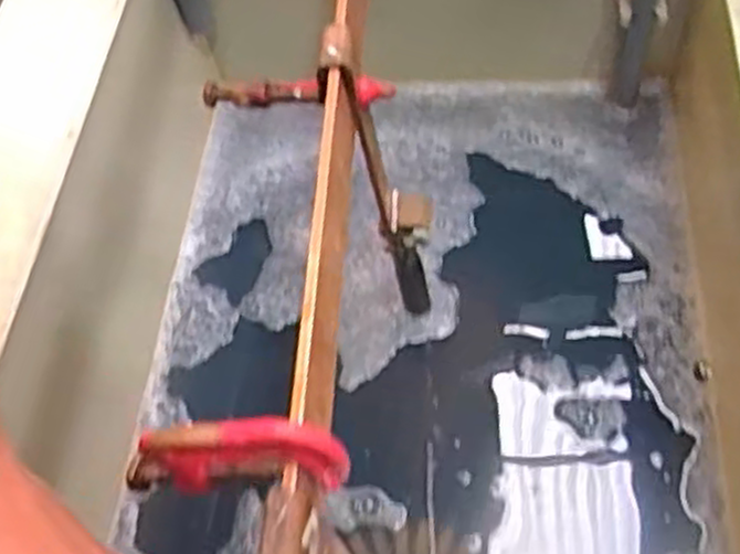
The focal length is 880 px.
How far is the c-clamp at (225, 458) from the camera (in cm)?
39.4
